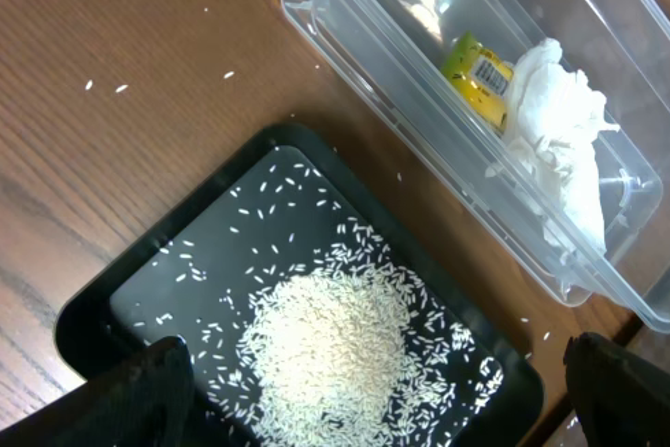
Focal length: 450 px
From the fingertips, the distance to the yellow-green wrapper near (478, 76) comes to two hundred fifty-six millimetres.
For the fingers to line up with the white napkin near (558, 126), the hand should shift one hundred twenty-five millimetres right.
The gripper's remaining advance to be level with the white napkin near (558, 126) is two hundred twenty-five millimetres.
